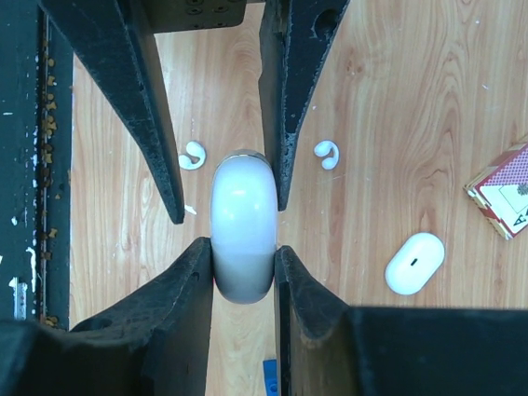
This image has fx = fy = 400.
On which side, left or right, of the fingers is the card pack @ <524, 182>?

Right

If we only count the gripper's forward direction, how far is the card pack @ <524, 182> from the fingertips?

0.183 meters

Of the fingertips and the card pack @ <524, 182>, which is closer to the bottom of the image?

The fingertips

